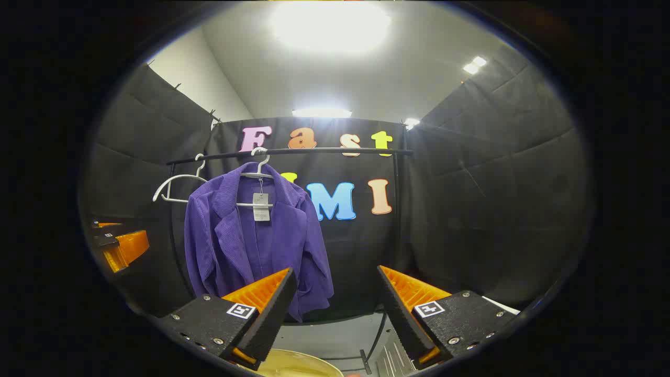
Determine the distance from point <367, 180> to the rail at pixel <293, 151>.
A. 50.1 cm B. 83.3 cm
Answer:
B
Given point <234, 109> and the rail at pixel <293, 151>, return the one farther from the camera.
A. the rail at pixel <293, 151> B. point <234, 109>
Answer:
B
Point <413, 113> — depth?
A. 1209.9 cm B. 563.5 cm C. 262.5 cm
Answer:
C
